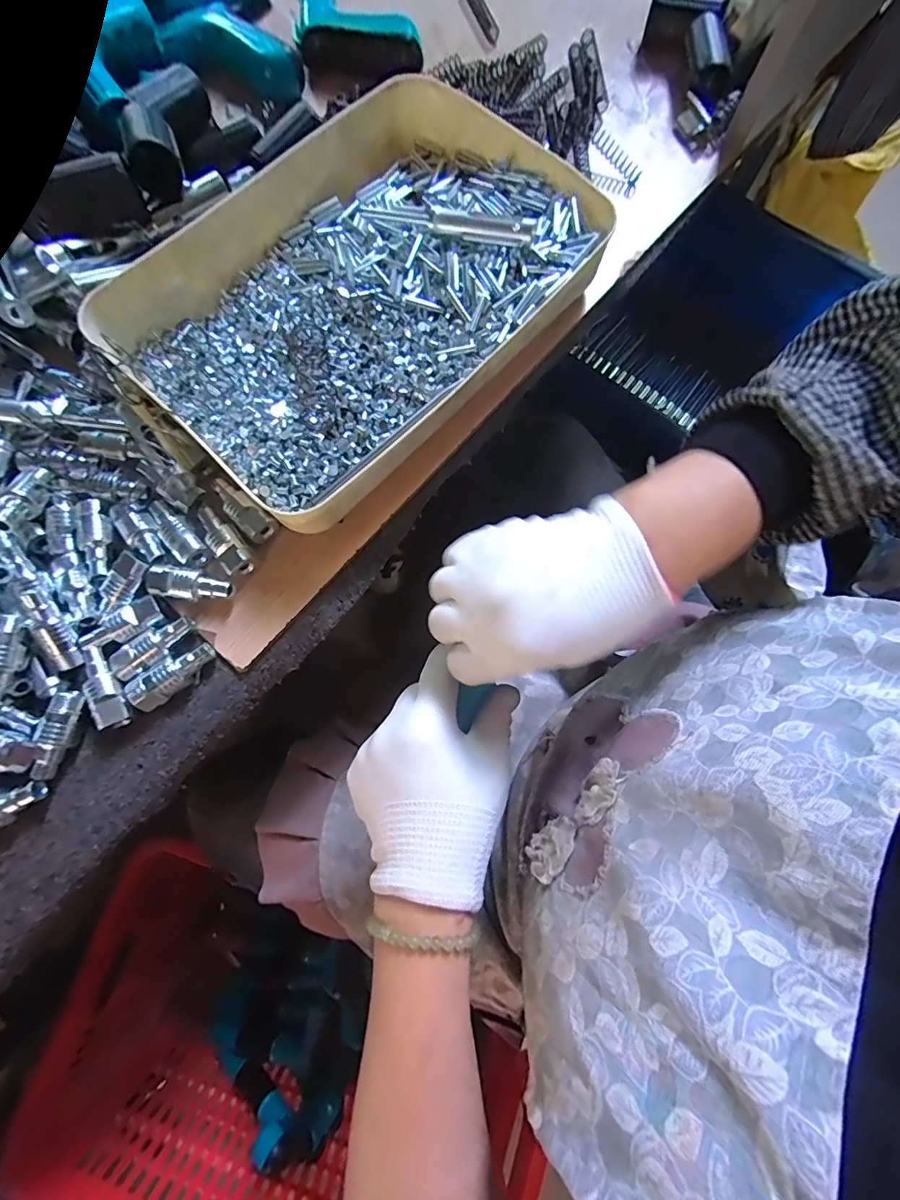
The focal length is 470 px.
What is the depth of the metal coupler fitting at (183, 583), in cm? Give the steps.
Endpoints: (143, 578), (233, 591)
Real size ≈ 5.9 cm
Size in pixels = √((233 − 143)² + (591 − 578)²) = 91 px
Depth = focal length × real size / size in pixels = 470 × 5.9 / 91 = 30.5 cm
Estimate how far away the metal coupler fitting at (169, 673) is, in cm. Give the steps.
Endpoints: (128, 703), (214, 650)
Real size ≈ 6.3 cm
Size in pixels = √((214 − 128)² + (703 − 650)²) = 101 px
Depth = focal length × real size / size in pixels = 470 × 6.3 / 101 = 29.3 cm
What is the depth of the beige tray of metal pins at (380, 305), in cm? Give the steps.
Endpoints: (201, 458), (537, 142)
Real size ≈ 33.7 cm
Size in pixels = √((537 − 201)² + (458 − 142)²) = 461 px
Depth = focal length × real size / size in pixels = 470 × 33.7 / 461 = 34.4 cm
